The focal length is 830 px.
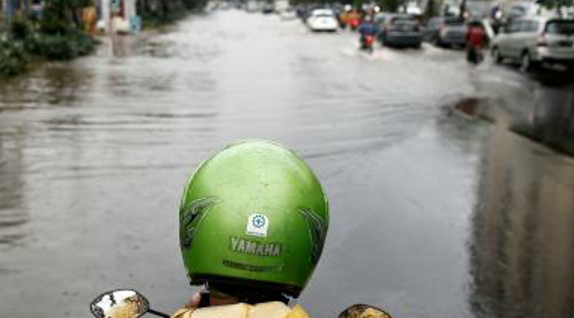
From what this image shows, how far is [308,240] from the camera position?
179cm

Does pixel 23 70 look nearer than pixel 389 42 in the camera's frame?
Yes

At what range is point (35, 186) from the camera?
326 inches

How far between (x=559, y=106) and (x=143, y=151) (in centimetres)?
943

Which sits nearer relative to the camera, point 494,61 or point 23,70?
point 23,70

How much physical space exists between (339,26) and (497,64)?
39426mm

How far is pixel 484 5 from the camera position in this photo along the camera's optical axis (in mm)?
62263

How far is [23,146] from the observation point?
10391 mm

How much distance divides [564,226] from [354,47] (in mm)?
29656

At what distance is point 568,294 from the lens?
565cm

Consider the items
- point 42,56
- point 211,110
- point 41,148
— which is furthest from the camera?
point 42,56

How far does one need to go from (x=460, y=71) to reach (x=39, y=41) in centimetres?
1299

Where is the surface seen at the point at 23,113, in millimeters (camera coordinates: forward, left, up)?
(13465, 4337, 745)

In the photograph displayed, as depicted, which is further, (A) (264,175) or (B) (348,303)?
(B) (348,303)

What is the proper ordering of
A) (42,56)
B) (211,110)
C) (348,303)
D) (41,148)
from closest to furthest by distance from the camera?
(348,303), (41,148), (211,110), (42,56)

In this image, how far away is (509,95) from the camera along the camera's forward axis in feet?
59.9

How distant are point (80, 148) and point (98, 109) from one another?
398cm

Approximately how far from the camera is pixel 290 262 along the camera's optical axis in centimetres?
174

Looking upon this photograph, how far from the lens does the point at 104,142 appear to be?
35.9 feet

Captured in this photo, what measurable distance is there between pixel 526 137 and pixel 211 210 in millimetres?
11125

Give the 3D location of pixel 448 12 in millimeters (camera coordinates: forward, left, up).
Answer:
(63859, -12145, 11010)

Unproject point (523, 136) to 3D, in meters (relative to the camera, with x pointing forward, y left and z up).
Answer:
(12.38, -3.47, 0.33)

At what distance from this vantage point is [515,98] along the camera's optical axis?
17.6 meters
